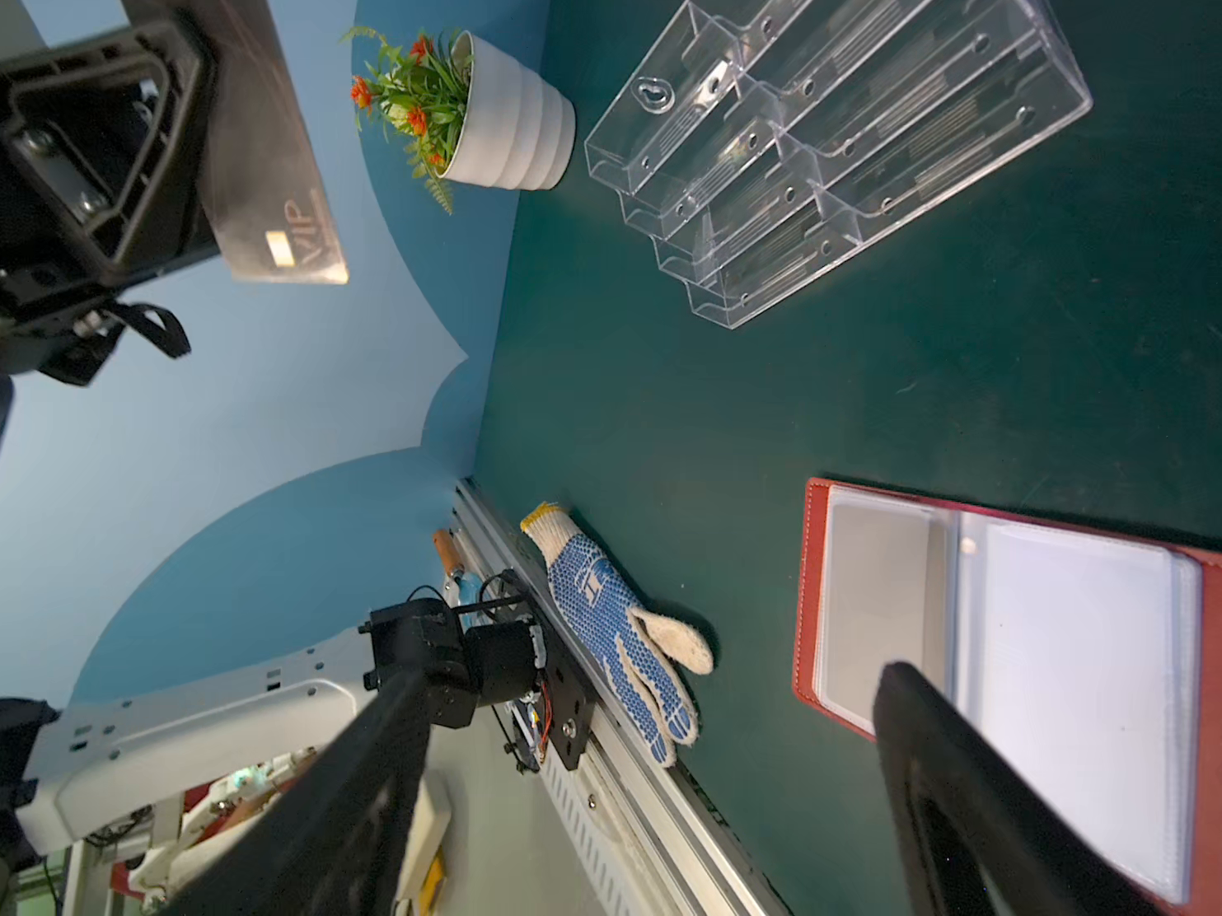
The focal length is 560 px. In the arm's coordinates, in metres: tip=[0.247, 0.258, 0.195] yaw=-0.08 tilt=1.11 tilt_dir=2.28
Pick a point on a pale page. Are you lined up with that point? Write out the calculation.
Pale page: pixel (1069, 663)
Going straight down, the gripper lands at: (1060, 628)
Error right in the picture: about 0.001 m
Error up in the picture: about -0.011 m
Picture right, in the arm's axes = (cos(yaw), sin(yaw)) = (cos(-0.08), sin(-0.08)) = (0.997, -0.080)
Picture up, in the arm's axes = (-sin(yaw), cos(yaw)) = (0.080, 0.997)
Move = error right * picture right + error up * picture up = 0.001 * (0.997, -0.080) + (-0.011) * (0.080, 0.997) = (0.000, -0.011) m
New position = tip + move = (0.247, 0.258) + (0.000, -0.011) = (0.247, 0.247) m
Length of the move = sqrt(0.000^2 + (-0.011)^2) = 0.011 m
Lined up (within 0.02 m)? 0.011 < 0.02, so yes
